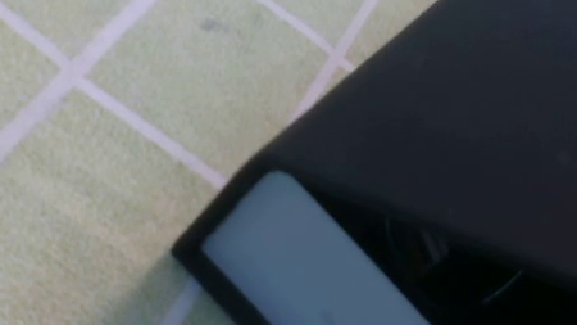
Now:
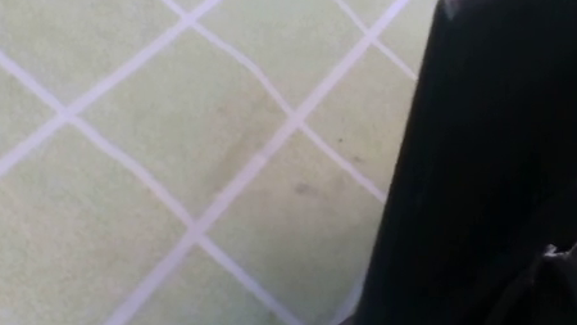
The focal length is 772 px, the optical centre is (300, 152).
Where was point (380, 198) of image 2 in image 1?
[307, 34]
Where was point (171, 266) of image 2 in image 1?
[41, 112]
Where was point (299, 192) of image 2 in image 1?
[206, 27]
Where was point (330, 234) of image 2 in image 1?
[248, 74]
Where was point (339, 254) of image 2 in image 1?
[261, 97]
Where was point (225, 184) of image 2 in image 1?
[107, 18]
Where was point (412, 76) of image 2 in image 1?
out of view
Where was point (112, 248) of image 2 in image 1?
out of view
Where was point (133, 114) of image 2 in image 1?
out of view
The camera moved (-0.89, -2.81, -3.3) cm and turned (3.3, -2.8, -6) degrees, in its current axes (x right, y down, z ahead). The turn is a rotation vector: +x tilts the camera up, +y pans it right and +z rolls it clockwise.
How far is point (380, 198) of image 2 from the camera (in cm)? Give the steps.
In image 1: (307, 34)
Lens distortion: small
Without the rotation = (307, 34) rotated by (-3.3, 2.8, 6) degrees = (354, 82)
Parallax in y = 82 - 198 = -116 px
Pixels from centre = 82 - 152 = -70 px
Depth = (focal length * move down - pixels from centre * move ahead) / parallax = (772 * (-2.81) - (-70) * (-3.3)) / (-116) = (-2169.32 - 231) / (-116) = -2400.32 / (-116) = 20.7 cm
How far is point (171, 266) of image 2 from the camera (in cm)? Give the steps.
In image 1: (41, 112)
Lens distortion: small
Without the rotation = (41, 112) rotated by (-3.3, 2.8, 6) degrees = (86, 132)
Parallax in y = 132 - 266 = -134 px
Pixels from centre = 132 - 152 = -20 px
Depth = (focal length * move down - pixels from centre * move ahead) / parallax = (772 * (-2.81) - (-20) * (-3.3)) / (-134) = (-2169.32 - 66) / (-134) = -2235.32 / (-134) = 16.7 cm
